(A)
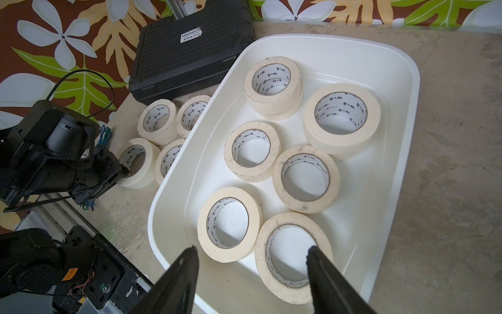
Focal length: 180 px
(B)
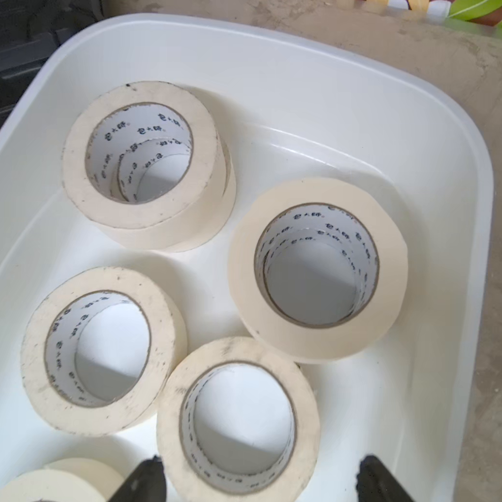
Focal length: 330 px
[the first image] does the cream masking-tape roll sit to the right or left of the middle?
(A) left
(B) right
(B) right
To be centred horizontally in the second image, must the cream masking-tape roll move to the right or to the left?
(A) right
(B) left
(A) right
